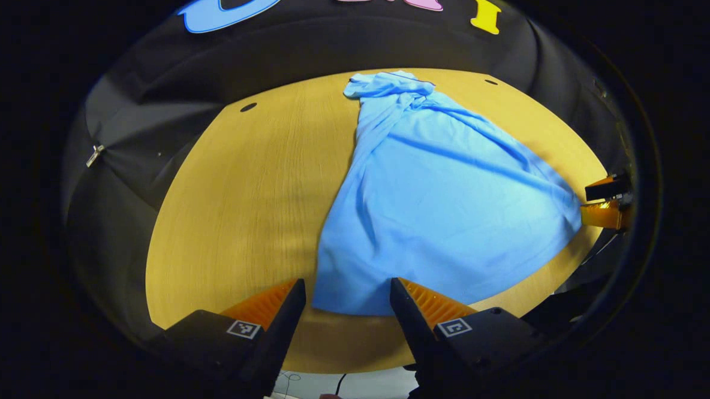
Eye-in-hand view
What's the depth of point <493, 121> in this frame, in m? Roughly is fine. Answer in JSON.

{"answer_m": 0.27}

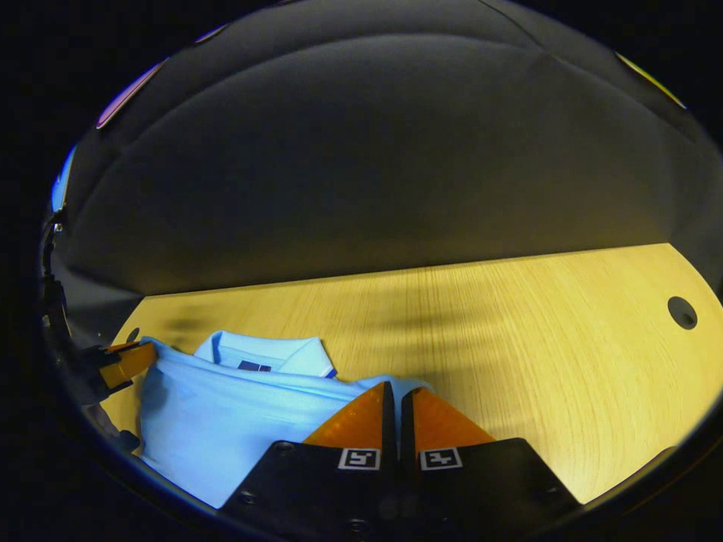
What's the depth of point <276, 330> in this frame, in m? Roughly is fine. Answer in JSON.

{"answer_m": 0.23}

